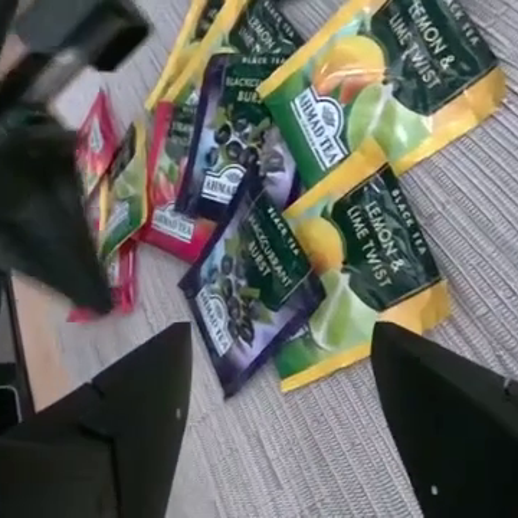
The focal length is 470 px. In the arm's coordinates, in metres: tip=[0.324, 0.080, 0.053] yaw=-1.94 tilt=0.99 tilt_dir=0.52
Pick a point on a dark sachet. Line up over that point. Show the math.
Dark sachet: pixel (252, 274)
Spot straight below the gripper: (410, 344)
Error right in the image ≈ -0.062 m
Error up in the image ≈ 0.030 m
Image right, in the arm's axes = (cos(yaw), sin(yaw)) = (cos(-1.94), sin(-1.94)) = (-0.361, -0.933)
Image up, in the arm's axes = (-sin(yaw), cos(yaw)) = (0.933, -0.361)
Move = error right × image right + error up × image up = -0.062 × (-0.361, -0.933) + 0.030 × (0.933, -0.361) = (0.050, 0.047) m
Target = tip + move = (0.324, 0.080) + (0.050, 0.047) = (0.374, 0.127) m
Distance to move = √(0.050² + 0.047²) = 0.069 m
Lined up before the move (within 0.02 m)? 0.069 ≥ 0.02, so no
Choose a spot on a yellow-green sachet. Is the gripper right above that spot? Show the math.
Yellow-green sachet: pixel (382, 72)
Spot straight below the gripper: (410, 344)
Error right in the image ≈ -0.001 m
Error up in the image ≈ 0.091 m
Image right, in the arm's axes = (cos(yaw), sin(yaw)) = (cos(-1.94), sin(-1.94)) = (-0.361, -0.933)
Image up, in the arm's axes = (-sin(yaw), cos(yaw)) = (0.933, -0.361)
Move = error right × image right + error up × image up = -0.001 × (-0.361, -0.933) + 0.091 × (0.933, -0.361) = (0.085, -0.032) m
Target = tip + move = (0.324, 0.080) + (0.085, -0.032) = (0.409, 0.048) m
Distance to move = √(0.085² + (-0.032)²) = 0.091 m
Lined up (within 0.02 m)? 0.091 ≥ 0.02, so no
